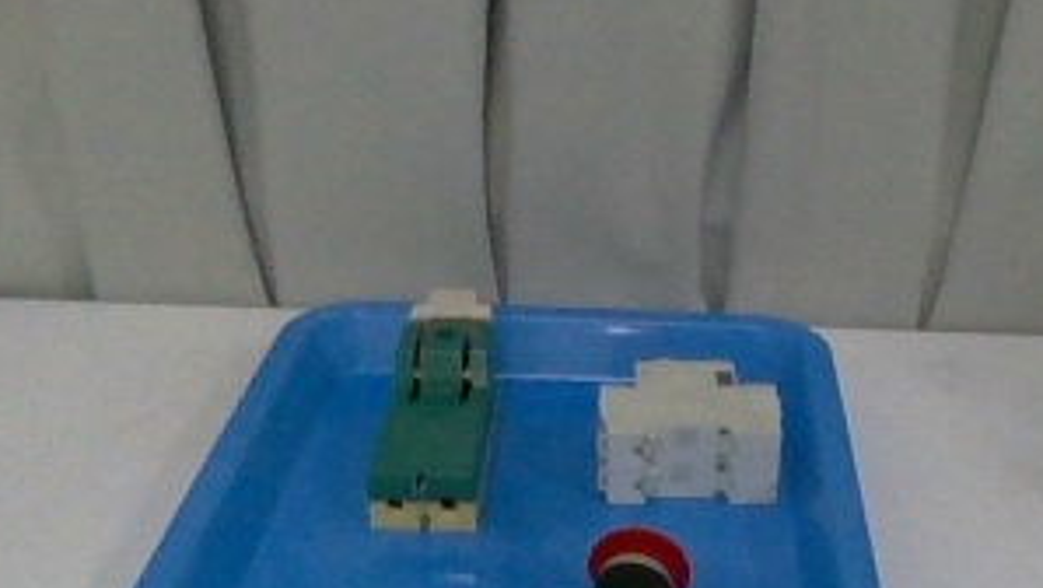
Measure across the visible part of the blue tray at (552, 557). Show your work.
Actual size ≈ 25.9 cm
Endpoints: (162, 542), (872, 571)
Size in pixels = sqrt((872 - 162)^2 + (571 - 542)^2) = 711 px
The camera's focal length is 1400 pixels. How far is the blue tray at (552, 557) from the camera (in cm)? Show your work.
Distance from the camera = focal length * actual size / size in pixels = 1400 * 25.9 / 711 = 51.0 cm
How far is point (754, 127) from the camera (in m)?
0.659
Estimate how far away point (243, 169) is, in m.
0.697
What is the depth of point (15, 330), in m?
0.716
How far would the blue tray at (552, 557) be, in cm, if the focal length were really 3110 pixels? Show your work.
Distance from the camera = focal length * actual size / size in pixels = 3110 * 25.9 / 711 = 113.3 cm
